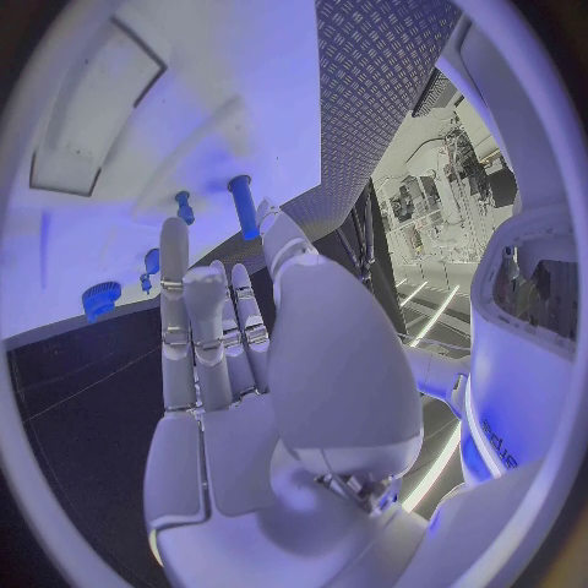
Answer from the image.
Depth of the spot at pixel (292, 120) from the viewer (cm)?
Estimated at 9.7 centimetres.
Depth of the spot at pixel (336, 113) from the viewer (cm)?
Estimated at 10.4 centimetres.
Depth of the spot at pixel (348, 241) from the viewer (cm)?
Estimated at 67.7 centimetres.
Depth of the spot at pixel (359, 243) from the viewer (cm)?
Estimated at 65.7 centimetres.
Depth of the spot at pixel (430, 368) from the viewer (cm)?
Estimated at 28.6 centimetres.
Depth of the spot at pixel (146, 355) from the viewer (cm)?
Estimated at 62.2 centimetres.
